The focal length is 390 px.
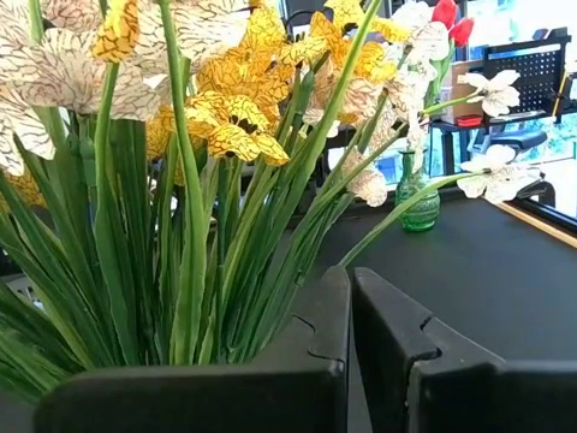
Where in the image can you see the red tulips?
[448,23]

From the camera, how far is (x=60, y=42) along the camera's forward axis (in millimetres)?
104

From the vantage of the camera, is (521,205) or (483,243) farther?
(521,205)

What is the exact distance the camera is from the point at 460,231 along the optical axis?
0.59m

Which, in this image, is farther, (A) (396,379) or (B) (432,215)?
(B) (432,215)

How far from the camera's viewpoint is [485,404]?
38mm

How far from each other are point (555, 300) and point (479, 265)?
0.11m

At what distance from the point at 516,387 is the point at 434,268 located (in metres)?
0.50

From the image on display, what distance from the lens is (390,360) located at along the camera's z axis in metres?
0.07

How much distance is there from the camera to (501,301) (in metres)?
0.41

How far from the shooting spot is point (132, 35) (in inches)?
4.10

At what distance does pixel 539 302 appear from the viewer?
393 millimetres

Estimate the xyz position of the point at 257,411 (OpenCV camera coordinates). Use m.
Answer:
(-0.003, 0.018, 0.035)

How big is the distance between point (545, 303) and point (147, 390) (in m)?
0.46

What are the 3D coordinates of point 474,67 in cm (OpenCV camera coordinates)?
(113.1, -90.4, 228.1)

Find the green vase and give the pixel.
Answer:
(418, 208)

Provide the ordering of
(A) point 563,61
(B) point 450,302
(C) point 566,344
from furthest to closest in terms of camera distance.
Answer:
(A) point 563,61
(B) point 450,302
(C) point 566,344

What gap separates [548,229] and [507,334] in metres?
0.28

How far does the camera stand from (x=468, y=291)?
17.12 inches
